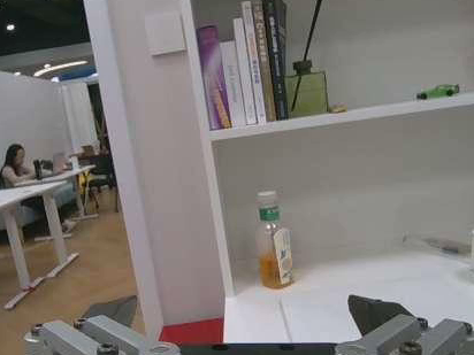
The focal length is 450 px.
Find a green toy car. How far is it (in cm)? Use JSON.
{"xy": [440, 91], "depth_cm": 93.1}
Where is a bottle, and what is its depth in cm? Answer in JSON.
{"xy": [273, 239], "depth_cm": 93.0}
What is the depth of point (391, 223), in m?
1.151
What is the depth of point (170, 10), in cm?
107.4
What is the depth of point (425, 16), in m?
1.054
